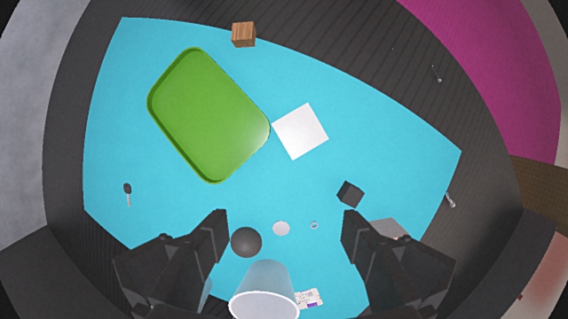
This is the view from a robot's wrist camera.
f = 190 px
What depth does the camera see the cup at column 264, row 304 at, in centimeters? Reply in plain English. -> Approximately 23.4 centimeters.
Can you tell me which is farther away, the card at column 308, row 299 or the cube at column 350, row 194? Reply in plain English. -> That would be the card.
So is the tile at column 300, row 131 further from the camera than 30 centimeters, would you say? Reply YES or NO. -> NO
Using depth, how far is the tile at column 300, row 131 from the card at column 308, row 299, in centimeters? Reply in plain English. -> It comes to 28.6 centimeters.
